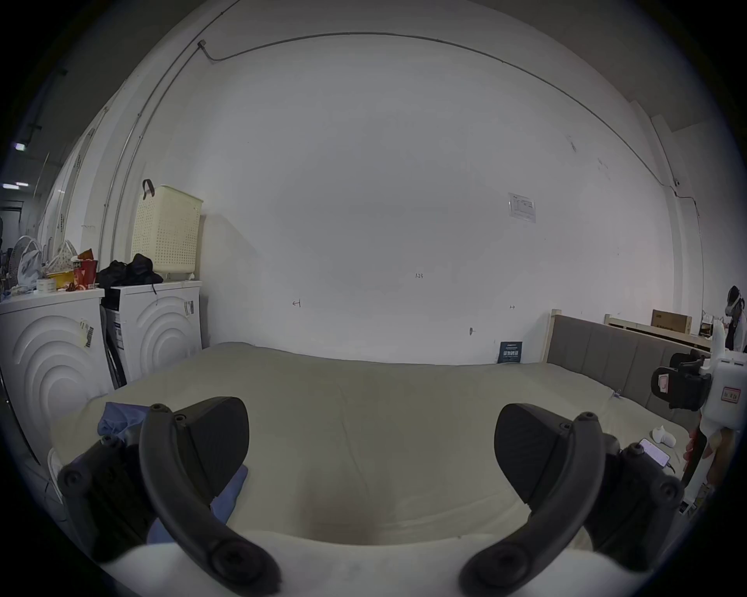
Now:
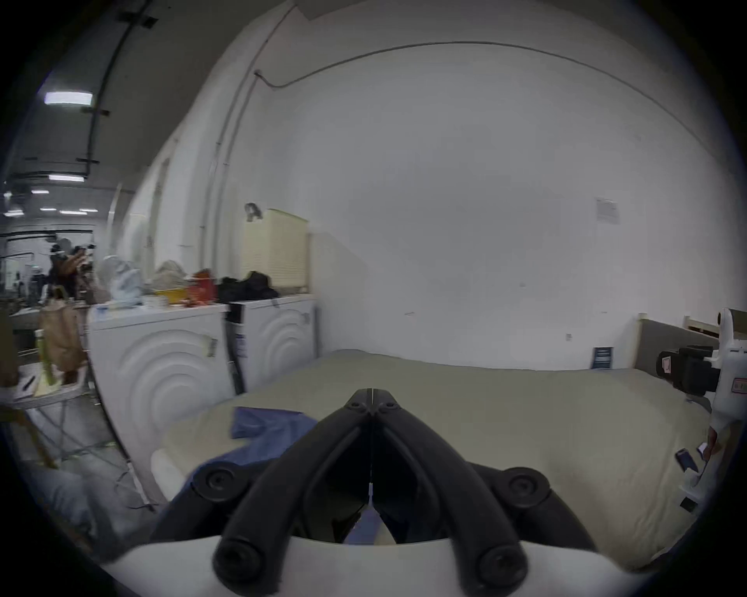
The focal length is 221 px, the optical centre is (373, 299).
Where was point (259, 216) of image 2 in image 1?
[152, 193]
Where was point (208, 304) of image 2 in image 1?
[87, 288]
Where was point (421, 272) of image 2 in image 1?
[310, 259]
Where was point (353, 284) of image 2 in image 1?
[241, 271]
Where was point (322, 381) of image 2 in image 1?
[195, 377]
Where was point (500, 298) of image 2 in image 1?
[395, 290]
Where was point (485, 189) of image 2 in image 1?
[389, 176]
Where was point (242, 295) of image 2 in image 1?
[123, 279]
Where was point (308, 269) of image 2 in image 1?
[199, 254]
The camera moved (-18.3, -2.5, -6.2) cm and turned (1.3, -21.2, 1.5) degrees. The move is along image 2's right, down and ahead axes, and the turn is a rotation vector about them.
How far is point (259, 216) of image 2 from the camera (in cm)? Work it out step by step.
Match in image 1: (152, 193)
Lens distortion: too large to triangulate
Depth by eye: about 108.7 cm
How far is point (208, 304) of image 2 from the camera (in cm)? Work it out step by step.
Match in image 1: (87, 288)
Lens distortion: too large to triangulate
Depth by eye: about 71.9 cm
